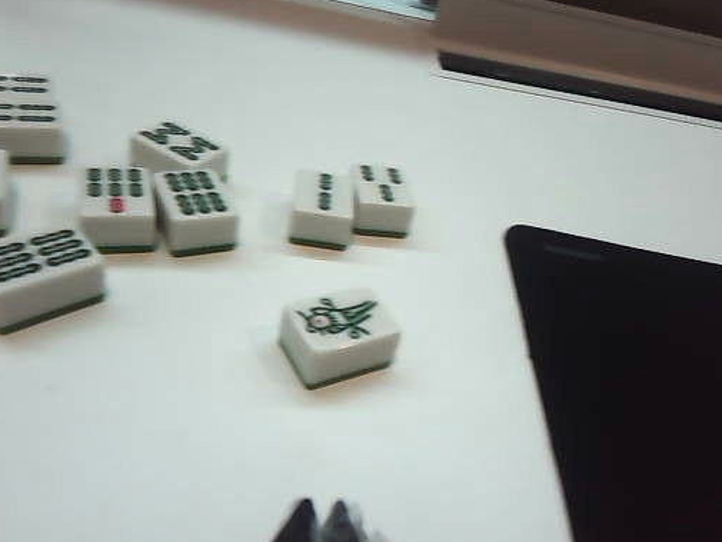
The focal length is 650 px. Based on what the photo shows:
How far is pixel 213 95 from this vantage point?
469 millimetres

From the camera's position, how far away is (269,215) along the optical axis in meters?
0.365

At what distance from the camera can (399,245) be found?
366 millimetres

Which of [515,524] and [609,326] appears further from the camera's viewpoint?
[609,326]

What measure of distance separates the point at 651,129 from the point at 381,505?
488 mm

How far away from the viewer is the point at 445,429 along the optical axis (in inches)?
10.56

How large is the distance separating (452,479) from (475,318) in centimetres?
9.9

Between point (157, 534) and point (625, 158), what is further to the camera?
point (625, 158)

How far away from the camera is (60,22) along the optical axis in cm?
51.5

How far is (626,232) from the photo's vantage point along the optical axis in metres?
0.431

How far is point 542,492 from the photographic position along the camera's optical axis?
253 millimetres

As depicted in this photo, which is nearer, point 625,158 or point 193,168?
point 193,168

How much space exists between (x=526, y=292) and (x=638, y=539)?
0.462 ft

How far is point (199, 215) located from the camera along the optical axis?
31.5cm

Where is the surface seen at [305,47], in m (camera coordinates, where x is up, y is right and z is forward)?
(0.197, -0.049, 0.575)

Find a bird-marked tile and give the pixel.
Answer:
(338, 335)

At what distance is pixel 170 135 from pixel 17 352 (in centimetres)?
15.7

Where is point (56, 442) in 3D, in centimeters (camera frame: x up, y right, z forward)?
(-6.0, -10.6, 23.1)
